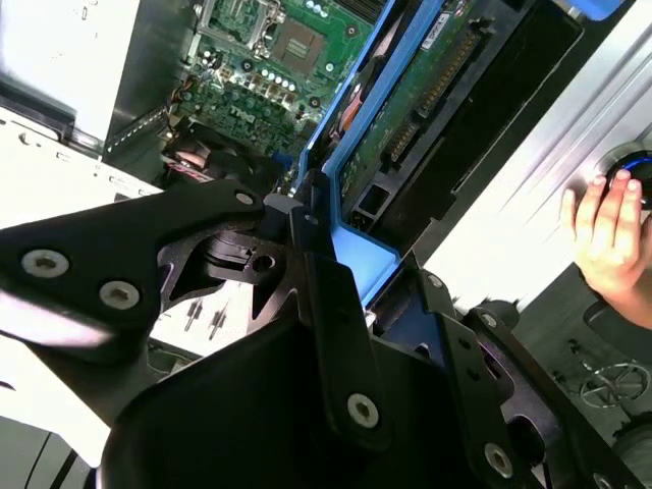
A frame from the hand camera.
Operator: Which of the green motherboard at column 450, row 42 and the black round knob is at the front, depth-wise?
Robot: green motherboard
